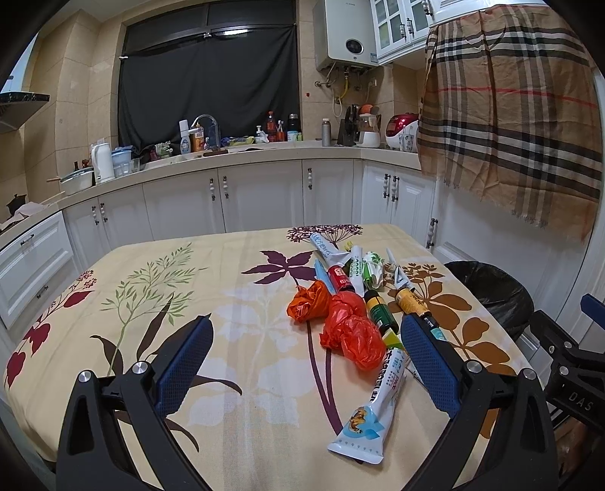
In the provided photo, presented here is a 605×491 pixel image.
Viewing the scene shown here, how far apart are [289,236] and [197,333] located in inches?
16.02

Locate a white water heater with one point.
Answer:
(349, 34)

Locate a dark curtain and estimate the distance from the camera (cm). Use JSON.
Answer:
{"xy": [208, 90], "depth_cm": 130.2}

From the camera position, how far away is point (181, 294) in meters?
0.307

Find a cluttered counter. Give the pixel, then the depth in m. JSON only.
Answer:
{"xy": [264, 150], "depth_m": 1.050}

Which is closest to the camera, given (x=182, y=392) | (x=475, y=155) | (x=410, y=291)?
(x=182, y=392)

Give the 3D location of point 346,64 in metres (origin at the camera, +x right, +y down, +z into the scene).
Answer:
(0.284, -1.309, 1.186)

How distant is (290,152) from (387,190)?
1.680 ft

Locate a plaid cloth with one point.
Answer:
(510, 113)

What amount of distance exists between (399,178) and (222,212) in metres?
0.884

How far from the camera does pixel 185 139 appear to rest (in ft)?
4.558

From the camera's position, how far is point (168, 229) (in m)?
1.102

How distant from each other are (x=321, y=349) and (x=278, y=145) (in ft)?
5.288

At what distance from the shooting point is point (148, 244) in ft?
1.612

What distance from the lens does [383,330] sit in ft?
0.730

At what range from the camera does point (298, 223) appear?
129.0 cm

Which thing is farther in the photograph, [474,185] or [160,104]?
[160,104]

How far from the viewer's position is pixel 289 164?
1130 millimetres

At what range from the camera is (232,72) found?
50.46 inches

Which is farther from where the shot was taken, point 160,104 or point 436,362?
point 160,104

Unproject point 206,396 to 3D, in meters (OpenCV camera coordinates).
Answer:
(-0.091, 0.131, 0.168)
